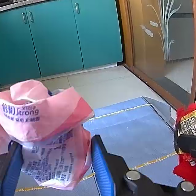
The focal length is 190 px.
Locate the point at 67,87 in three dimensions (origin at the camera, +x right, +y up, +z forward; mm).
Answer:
(-260, 92, 1601)

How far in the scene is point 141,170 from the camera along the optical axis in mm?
271

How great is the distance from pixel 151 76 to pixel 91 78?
1.861 feet

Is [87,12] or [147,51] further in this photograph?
[87,12]

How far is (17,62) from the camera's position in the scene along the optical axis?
1.618 meters

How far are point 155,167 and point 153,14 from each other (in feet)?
3.759

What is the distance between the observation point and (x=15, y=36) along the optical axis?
4.961 ft

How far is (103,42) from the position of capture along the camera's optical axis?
177.2 cm

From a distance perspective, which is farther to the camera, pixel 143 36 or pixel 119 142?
pixel 143 36

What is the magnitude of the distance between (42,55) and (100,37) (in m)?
0.589

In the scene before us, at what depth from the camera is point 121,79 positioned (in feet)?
5.399

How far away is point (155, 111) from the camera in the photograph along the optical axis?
402mm

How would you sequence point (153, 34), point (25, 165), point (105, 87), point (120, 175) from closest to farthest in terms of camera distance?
1. point (120, 175)
2. point (25, 165)
3. point (153, 34)
4. point (105, 87)

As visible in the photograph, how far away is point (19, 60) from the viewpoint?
5.299 ft

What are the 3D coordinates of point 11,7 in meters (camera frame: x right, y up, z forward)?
(-0.734, 0.811, 1.385)

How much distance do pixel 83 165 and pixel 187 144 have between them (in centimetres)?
9.8

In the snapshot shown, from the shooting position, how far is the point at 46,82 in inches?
67.86

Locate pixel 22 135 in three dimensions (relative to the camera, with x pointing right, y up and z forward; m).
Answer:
(-0.039, -0.020, 0.090)

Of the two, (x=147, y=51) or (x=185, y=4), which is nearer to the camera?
(x=185, y=4)

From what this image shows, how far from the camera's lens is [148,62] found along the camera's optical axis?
4.709ft

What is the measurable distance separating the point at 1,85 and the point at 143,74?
4.383 feet

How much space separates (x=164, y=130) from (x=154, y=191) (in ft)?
0.955

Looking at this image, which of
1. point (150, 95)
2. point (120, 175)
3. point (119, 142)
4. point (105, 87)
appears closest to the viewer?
point (120, 175)
